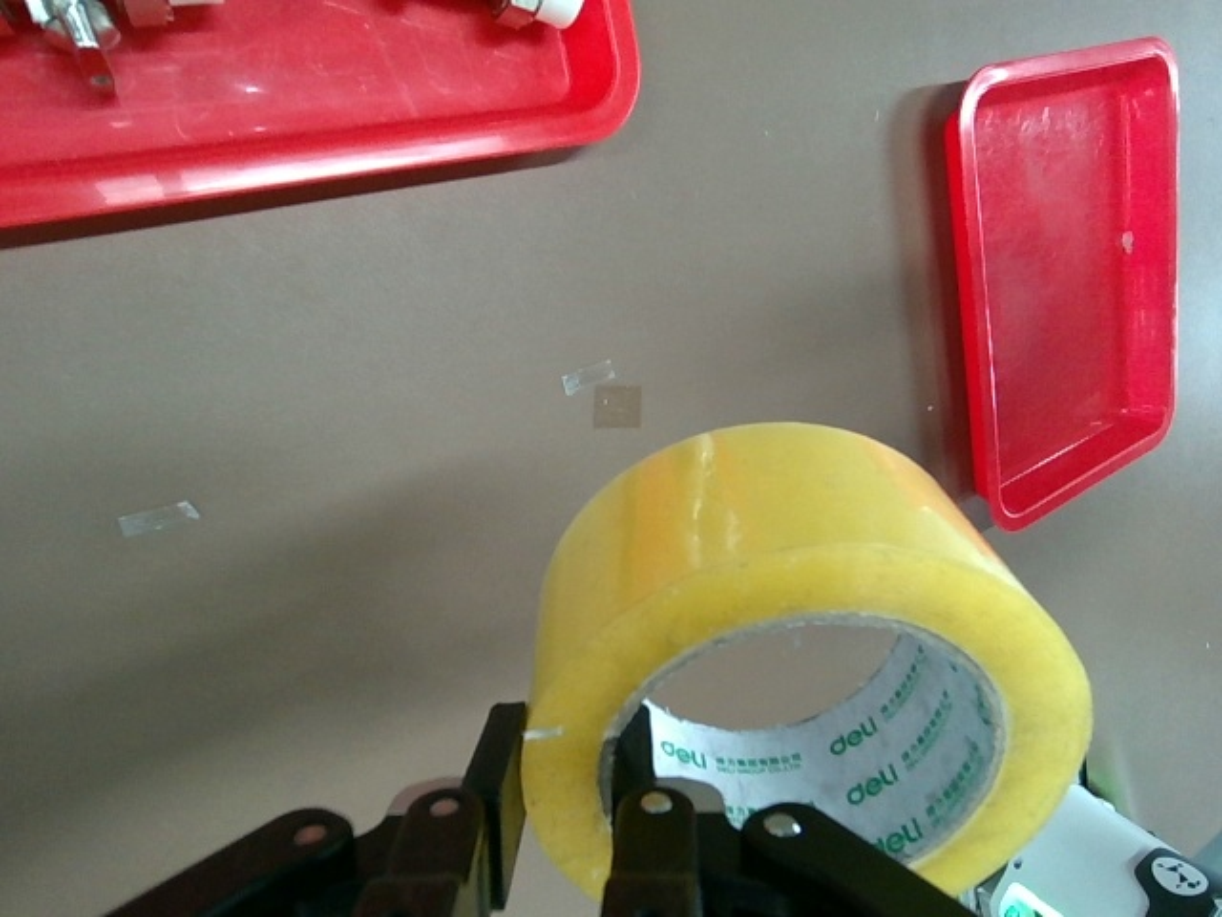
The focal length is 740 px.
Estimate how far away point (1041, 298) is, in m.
0.610
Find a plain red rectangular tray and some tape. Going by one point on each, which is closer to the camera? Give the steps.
Plain red rectangular tray: at (1062, 142), depth ≈ 59.0 cm
Tape: at (770, 526), depth ≈ 12.6 cm
Depths: 12.6 < 59.0
Answer: tape
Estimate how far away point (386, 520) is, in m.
0.367
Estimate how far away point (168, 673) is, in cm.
32.8
